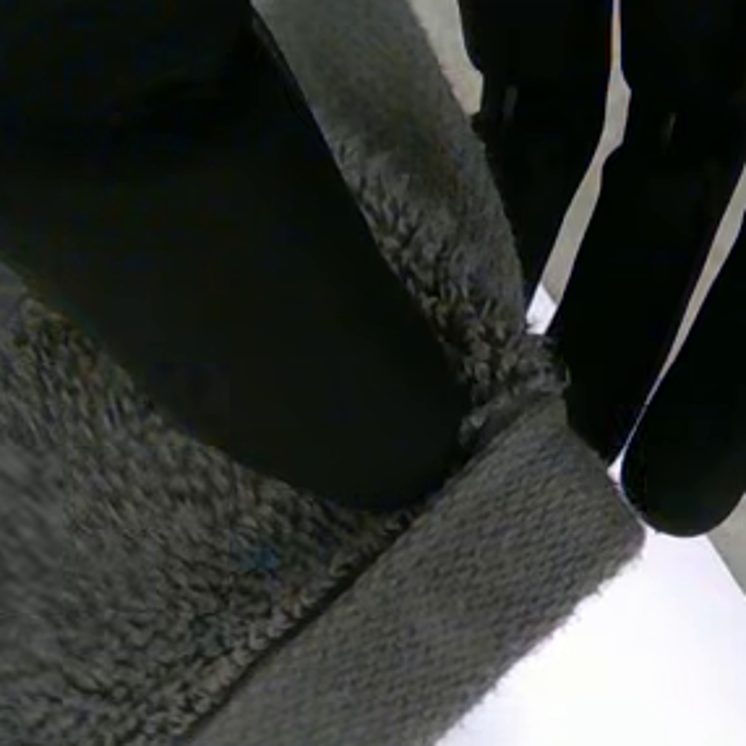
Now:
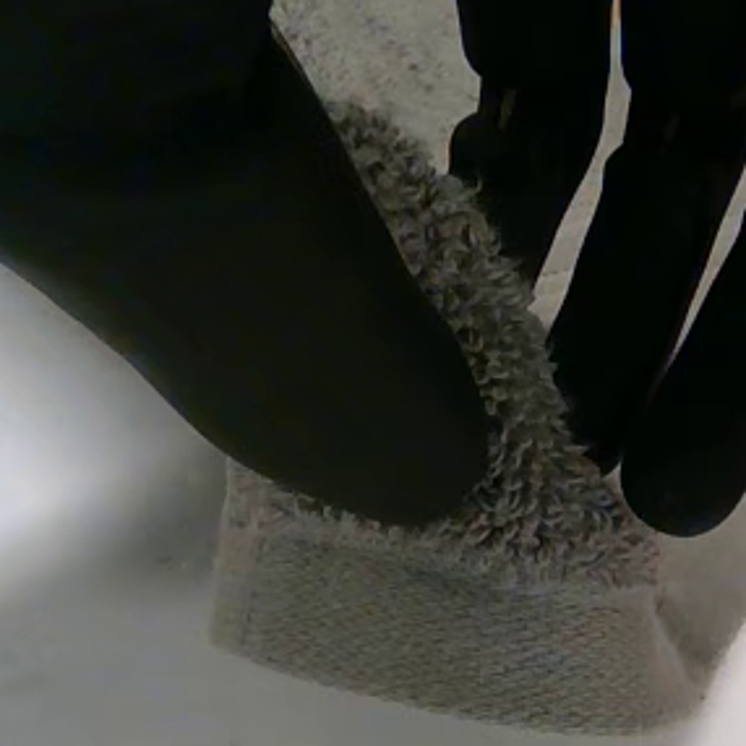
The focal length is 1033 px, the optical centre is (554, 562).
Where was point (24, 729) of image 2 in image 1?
out of view
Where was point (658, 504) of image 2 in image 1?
moved
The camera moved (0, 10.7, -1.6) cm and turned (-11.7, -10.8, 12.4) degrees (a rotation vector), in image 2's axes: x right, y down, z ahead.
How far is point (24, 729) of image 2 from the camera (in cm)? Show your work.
In image 1: out of view, so can't triangulate
Estimated depth ≈ 12.7 cm
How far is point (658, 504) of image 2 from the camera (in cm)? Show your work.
In image 1: it moved, so can't triangulate
Estimated depth ≈ 12.7 cm
